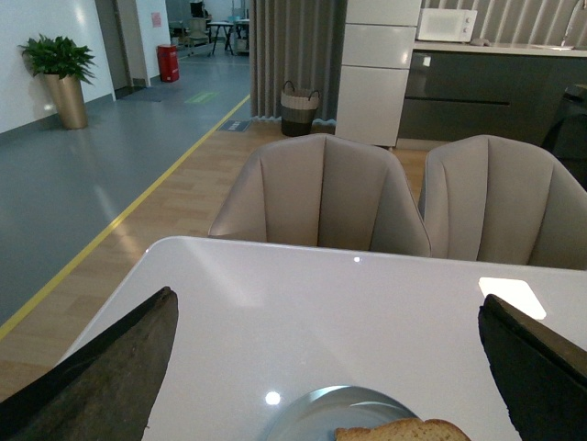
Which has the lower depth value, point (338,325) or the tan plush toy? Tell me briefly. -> There isn't a tan plush toy in this view.
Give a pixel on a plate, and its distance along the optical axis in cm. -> (306,411), 43.1 cm
